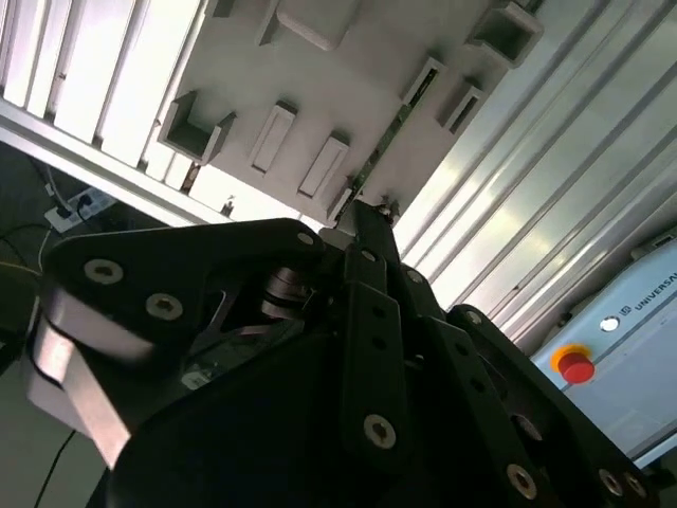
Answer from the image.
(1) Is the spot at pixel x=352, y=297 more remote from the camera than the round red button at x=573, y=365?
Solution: No.
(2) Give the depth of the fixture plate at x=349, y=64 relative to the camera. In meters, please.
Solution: About 0.305 meters.
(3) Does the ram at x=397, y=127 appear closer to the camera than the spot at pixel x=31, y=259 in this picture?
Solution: Yes.
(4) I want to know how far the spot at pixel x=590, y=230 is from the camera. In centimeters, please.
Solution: About 37.5 centimeters.
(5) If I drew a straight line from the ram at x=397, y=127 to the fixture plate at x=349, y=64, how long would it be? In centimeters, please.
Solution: About 5.9 centimeters.
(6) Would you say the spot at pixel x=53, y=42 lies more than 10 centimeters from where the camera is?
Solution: Yes.
